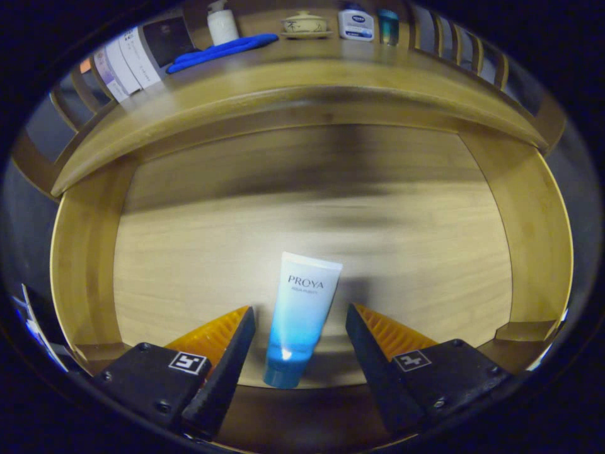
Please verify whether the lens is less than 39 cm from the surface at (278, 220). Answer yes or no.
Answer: Yes
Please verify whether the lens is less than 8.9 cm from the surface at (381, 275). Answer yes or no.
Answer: No
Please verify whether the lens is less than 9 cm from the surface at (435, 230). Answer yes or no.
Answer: No
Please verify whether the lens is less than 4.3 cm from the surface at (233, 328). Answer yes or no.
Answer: No
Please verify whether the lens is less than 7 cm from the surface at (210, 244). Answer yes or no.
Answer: No
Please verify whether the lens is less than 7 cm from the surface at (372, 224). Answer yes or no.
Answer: No
